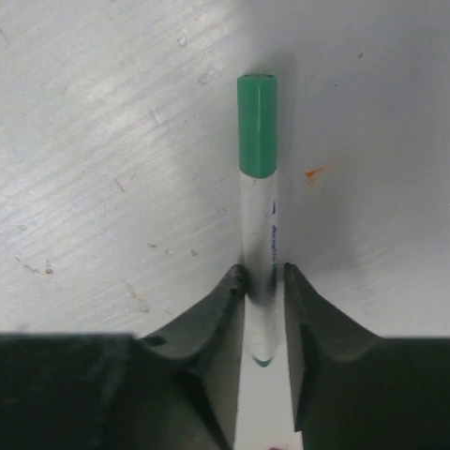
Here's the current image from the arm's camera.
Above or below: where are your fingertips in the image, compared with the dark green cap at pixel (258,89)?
below
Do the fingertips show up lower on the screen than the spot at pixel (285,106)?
yes
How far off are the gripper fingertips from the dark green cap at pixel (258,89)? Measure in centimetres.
around 7.2 centimeters
